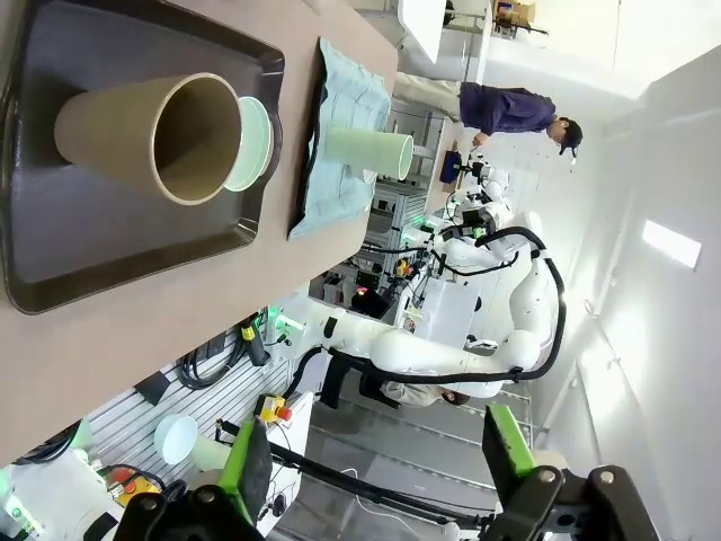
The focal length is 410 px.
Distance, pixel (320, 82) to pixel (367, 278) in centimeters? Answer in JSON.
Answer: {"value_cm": 227}
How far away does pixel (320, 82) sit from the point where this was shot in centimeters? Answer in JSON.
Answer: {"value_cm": 68}
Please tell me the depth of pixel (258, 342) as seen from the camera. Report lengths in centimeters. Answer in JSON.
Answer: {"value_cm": 98}
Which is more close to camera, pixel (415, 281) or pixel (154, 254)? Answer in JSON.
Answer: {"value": "pixel (154, 254)"}
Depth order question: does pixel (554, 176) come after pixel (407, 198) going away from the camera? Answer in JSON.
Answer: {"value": true}
